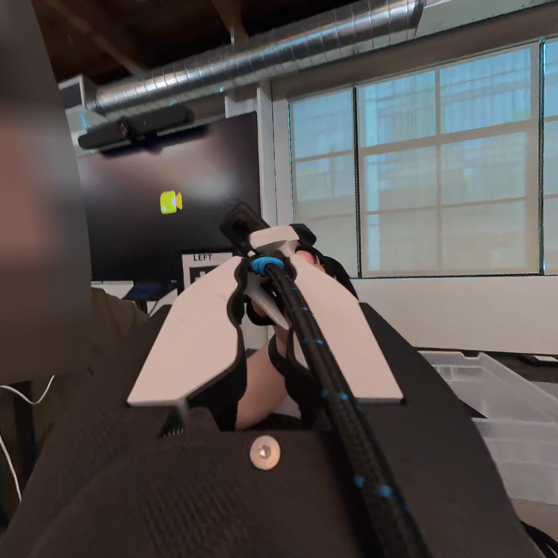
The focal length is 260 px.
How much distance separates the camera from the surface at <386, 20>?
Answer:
Depth: 187.7 cm.
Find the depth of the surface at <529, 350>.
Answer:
I'd say 245.7 cm.
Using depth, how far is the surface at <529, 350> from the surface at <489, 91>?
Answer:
I'd say 241.3 cm.
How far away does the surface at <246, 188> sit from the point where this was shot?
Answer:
Depth: 148.9 cm.
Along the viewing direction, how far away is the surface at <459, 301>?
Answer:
It's about 257.4 cm away.
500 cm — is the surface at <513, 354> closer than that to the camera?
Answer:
yes
